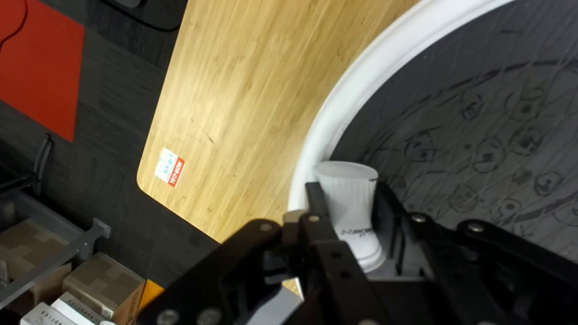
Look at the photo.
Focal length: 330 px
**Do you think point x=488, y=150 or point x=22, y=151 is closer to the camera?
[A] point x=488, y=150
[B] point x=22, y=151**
A

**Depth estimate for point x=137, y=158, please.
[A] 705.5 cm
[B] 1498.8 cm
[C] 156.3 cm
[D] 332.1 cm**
C

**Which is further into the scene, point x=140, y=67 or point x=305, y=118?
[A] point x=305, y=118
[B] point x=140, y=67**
B

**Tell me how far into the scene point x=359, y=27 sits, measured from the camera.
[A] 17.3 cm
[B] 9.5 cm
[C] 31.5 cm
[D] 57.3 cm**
C

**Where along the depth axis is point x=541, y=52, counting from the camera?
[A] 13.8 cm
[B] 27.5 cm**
A

